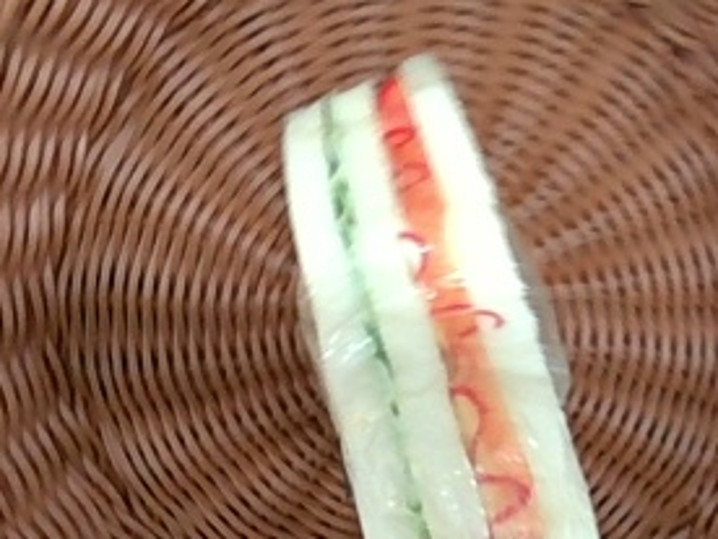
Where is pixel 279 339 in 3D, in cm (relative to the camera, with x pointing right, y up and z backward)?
(-2.4, -2.2, -31.4)

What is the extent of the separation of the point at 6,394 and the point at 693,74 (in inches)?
8.74

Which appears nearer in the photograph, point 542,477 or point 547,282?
point 542,477

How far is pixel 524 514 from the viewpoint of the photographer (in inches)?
8.06

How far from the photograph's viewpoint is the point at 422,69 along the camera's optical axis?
0.277m

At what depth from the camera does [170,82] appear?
0.306 meters

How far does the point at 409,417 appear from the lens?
0.718 feet

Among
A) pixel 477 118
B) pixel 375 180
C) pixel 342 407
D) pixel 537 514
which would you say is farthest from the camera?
pixel 477 118

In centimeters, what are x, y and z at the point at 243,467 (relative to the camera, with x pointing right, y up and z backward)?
(-3.7, -6.3, -31.8)

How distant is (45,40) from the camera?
0.277 m

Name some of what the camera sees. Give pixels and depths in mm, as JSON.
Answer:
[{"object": "round reddish-brown wicker basket", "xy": [58, 399], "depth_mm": 316}]

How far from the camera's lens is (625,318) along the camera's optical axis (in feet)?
1.000

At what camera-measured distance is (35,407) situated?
0.307m

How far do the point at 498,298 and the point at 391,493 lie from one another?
0.053m

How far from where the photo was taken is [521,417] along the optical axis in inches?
8.50

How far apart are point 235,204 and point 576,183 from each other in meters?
0.102

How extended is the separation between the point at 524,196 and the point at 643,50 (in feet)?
0.176

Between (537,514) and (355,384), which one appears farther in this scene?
(355,384)
